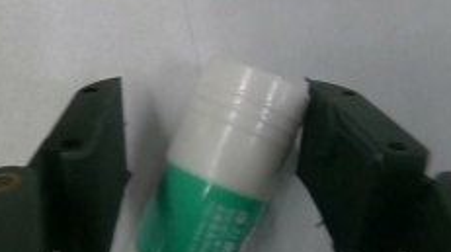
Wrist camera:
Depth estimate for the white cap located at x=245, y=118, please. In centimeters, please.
The white cap located at x=245, y=118 sits about 9 cm away.

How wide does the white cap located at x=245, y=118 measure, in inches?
Probably around 1 in.

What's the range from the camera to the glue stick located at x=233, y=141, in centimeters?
It's about 9 cm away.

